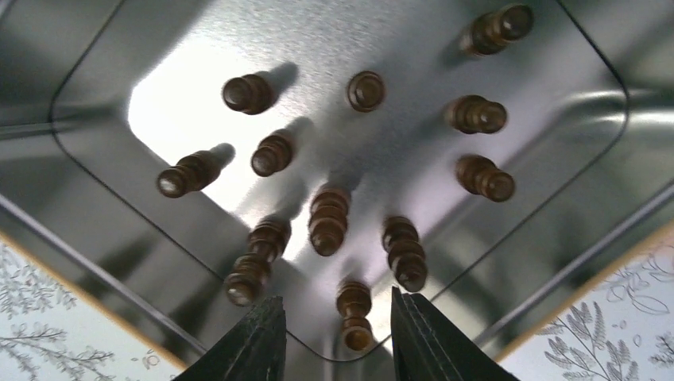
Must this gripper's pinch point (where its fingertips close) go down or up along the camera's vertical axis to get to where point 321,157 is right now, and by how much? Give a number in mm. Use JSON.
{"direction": "up", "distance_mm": 49}

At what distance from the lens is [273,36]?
13.5 cm

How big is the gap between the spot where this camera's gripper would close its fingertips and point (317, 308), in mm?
76

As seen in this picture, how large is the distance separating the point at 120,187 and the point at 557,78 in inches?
7.55

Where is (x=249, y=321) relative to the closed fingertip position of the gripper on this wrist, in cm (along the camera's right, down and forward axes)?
(-2.2, -0.6, -2.0)

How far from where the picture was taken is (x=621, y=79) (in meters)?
0.140

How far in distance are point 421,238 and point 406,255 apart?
0.035 meters

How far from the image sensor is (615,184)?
146 millimetres

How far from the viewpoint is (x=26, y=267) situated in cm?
16.4

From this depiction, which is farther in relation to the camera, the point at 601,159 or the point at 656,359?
the point at 656,359

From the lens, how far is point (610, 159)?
145mm

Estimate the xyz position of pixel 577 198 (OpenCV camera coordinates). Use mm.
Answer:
(106, 2, 150)

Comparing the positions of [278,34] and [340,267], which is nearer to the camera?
[278,34]

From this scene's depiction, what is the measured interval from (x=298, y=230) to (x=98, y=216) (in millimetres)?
81

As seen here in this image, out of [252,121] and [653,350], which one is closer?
[252,121]

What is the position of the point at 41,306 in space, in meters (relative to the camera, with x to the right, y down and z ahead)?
(-0.149, 0.057, 0.170)

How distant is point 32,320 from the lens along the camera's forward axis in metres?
0.172

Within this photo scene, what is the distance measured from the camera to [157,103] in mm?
141

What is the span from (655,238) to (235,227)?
0.496 ft

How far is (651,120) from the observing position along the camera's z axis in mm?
141

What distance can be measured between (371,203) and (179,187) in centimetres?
7.8

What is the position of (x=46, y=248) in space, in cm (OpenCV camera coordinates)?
(-9.2, 1.7, 10.6)

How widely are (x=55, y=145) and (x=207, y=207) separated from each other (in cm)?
6.6

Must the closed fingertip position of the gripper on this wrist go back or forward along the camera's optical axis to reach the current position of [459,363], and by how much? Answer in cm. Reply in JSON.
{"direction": "back", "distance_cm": 3.8}

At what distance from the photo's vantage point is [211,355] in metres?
0.061
